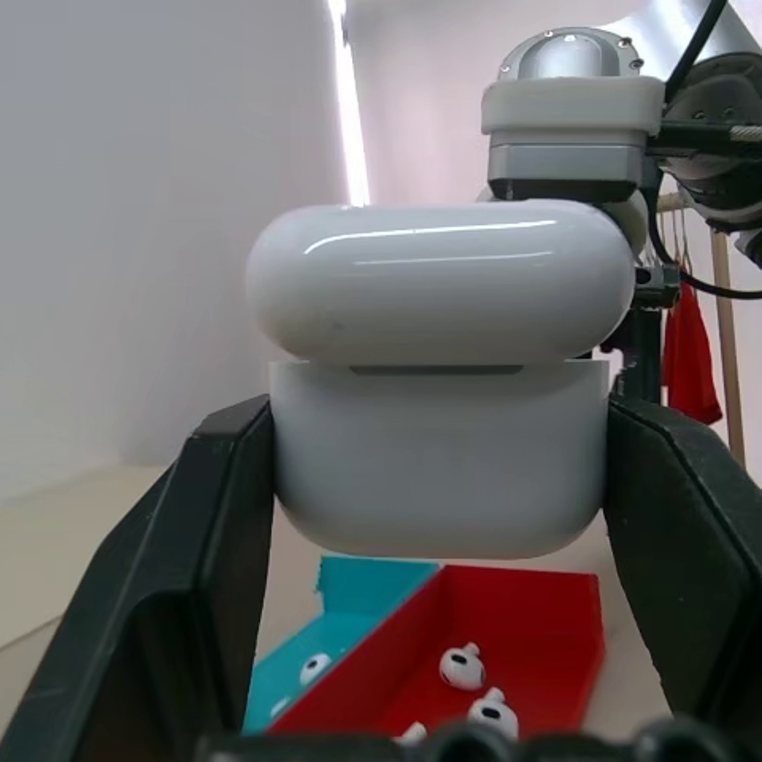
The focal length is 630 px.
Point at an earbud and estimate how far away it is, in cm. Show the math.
Location: (462, 670)
Endpoints: (442, 675), (482, 664)
Size in pixels = √((482 - 442)² + (675 - 664)²) = 41 px
True size ≈ 1.7 cm
Depth = focal length · true size / size in pixels = 630 · 1.7 / 41 = 26.1 cm
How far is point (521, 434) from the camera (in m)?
0.09
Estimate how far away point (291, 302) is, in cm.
7.8
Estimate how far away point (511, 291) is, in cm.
7.5
